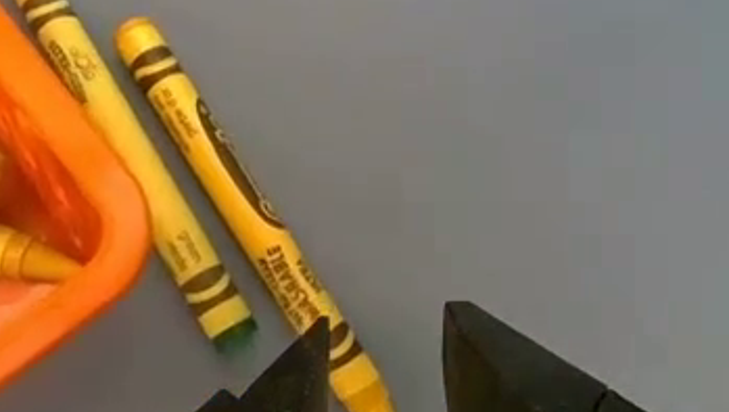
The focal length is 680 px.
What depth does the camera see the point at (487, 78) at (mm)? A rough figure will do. 146 mm
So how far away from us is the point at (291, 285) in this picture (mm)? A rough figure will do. 122 mm
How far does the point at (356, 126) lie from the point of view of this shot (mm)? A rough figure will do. 138 mm
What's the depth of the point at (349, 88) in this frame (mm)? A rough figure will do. 139 mm
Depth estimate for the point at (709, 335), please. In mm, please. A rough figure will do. 143 mm
